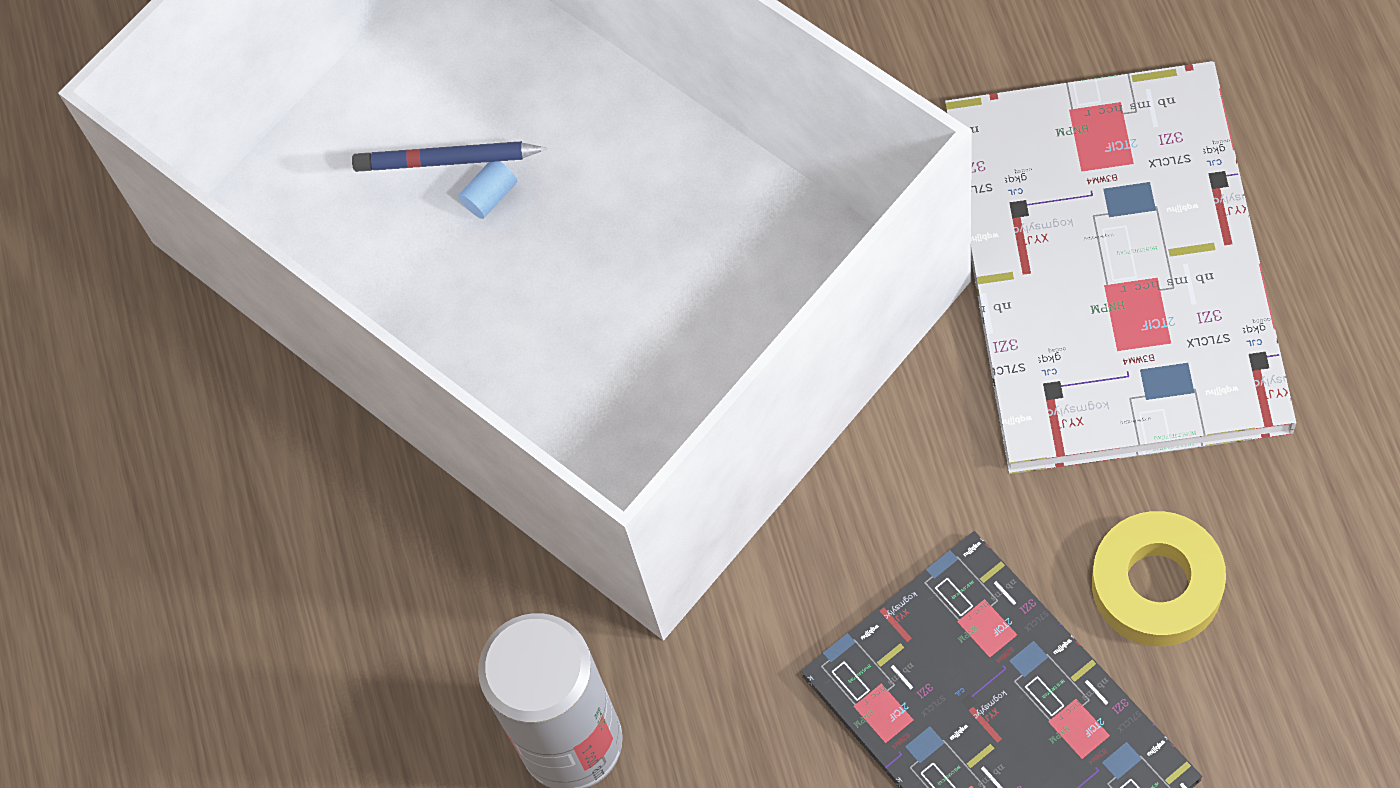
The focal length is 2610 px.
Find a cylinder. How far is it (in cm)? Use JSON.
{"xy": [487, 188], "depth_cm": 144.8}
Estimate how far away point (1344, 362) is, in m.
1.383
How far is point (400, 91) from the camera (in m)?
1.499
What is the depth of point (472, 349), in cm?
143.0
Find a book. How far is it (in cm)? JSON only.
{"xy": [987, 690], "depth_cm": 132.0}
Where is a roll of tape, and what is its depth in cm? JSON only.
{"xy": [1170, 544], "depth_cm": 133.2}
